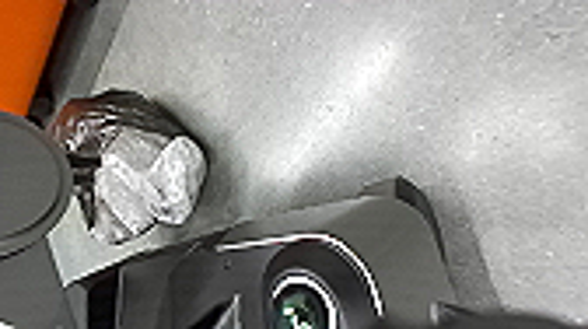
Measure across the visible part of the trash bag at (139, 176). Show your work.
Actual size ≈ 28.1 cm
Opposite edges: (106, 94), (157, 221)
Size in pixels = sqrt((157 - 106)^2 + (221 - 94)^2) = 137 px
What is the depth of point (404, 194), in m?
0.37
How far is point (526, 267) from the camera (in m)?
0.38
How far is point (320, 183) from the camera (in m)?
0.54
